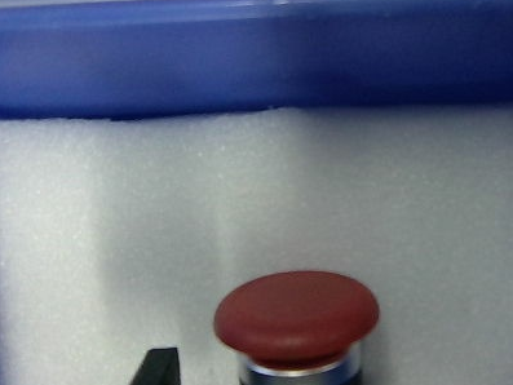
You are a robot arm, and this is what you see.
Q1. Could you estimate how far the red-capped button is from the camera, in mm?
A1. 149 mm

Q2. How big is the red-capped button along its longest side, in mm?
A2. 42 mm

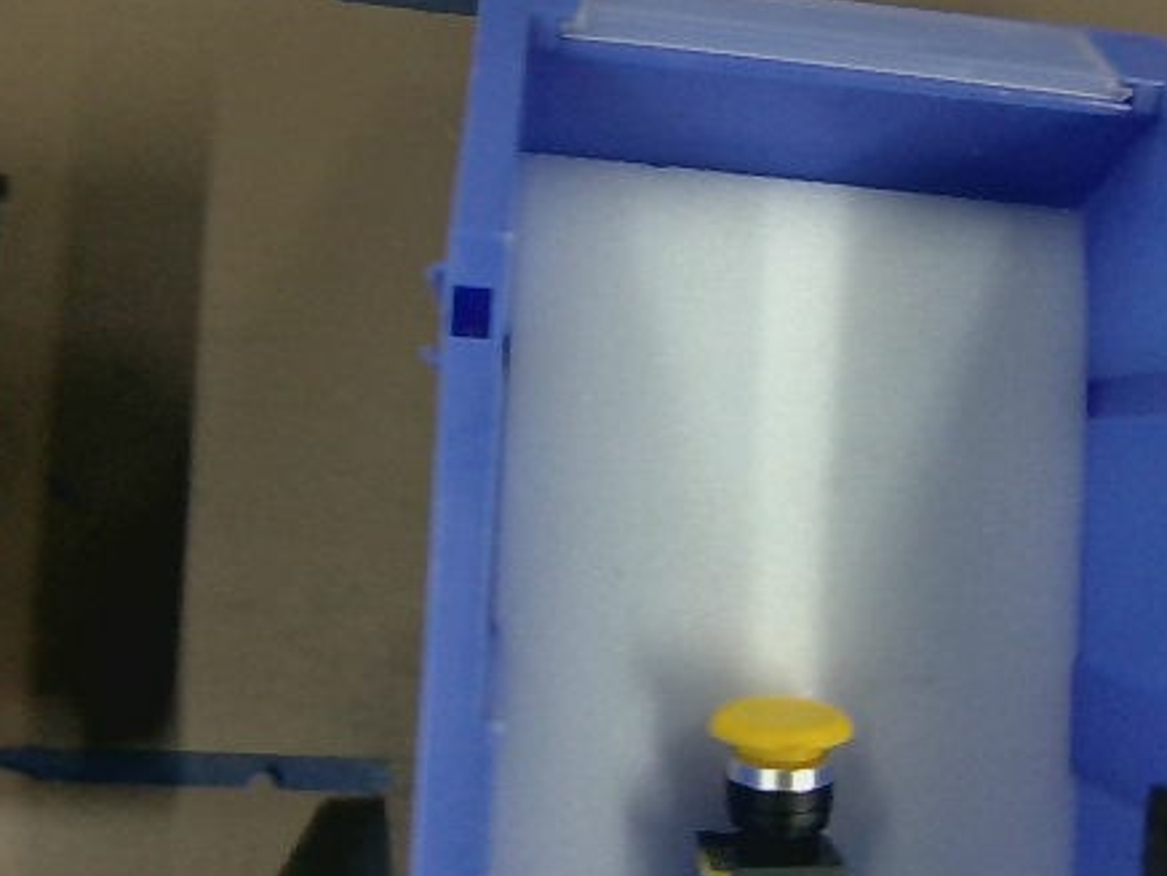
Q3. Could you estimate how far the yellow-capped button is from the camera, in mm?
A3. 360 mm

Q4. How big is the yellow-capped button along its longest side, in mm?
A4. 42 mm

